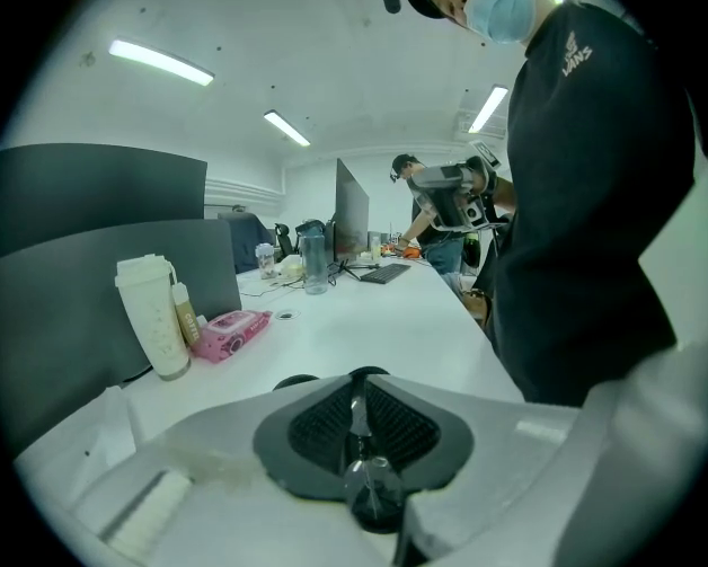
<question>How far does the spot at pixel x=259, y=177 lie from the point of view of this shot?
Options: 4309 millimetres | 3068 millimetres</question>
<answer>3068 millimetres</answer>
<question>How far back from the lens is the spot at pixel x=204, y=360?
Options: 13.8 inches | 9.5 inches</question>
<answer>9.5 inches</answer>
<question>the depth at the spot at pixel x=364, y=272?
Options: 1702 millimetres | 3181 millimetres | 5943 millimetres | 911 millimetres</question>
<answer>911 millimetres</answer>
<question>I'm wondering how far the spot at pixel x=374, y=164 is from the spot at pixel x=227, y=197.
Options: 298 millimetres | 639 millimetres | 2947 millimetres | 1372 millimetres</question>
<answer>2947 millimetres</answer>
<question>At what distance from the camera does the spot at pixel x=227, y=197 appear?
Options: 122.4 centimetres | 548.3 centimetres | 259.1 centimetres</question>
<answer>259.1 centimetres</answer>
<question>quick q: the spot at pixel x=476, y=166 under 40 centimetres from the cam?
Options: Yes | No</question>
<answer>Yes</answer>
